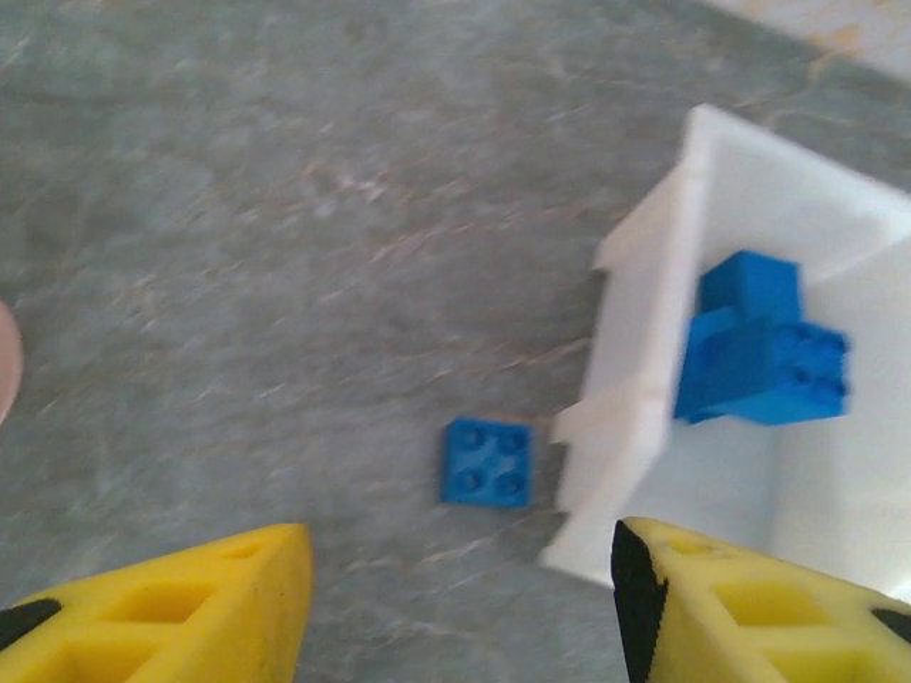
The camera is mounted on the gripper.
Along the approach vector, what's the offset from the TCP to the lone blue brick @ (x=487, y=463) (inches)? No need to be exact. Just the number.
4
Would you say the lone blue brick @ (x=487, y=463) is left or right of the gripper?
right
